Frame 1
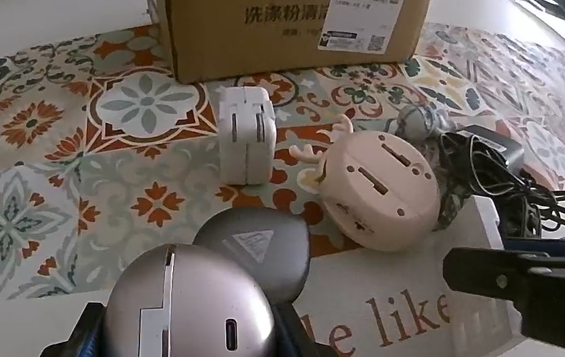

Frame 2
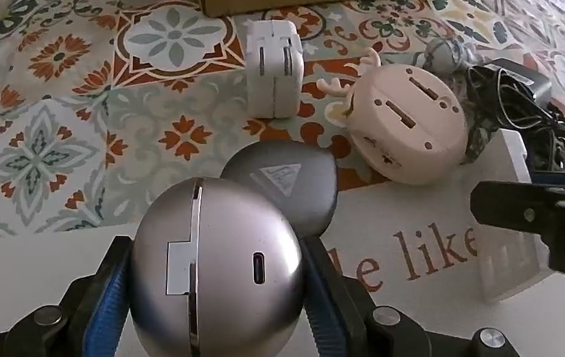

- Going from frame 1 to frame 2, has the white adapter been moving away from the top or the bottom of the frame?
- The bottom.
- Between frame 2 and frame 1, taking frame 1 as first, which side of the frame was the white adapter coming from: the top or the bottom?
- The bottom.
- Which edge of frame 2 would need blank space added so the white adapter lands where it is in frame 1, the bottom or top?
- Top.
